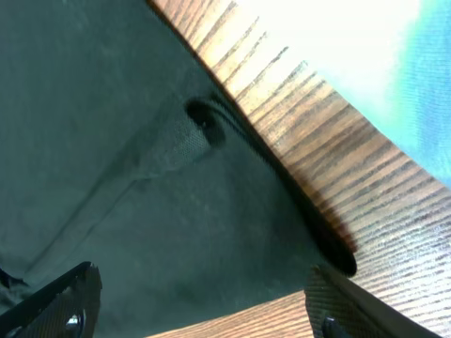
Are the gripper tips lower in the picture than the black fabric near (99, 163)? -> Yes
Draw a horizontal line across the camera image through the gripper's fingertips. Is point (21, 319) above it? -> No
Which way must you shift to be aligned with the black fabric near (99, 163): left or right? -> Left
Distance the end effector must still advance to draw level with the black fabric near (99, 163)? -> Around 0.12 metres
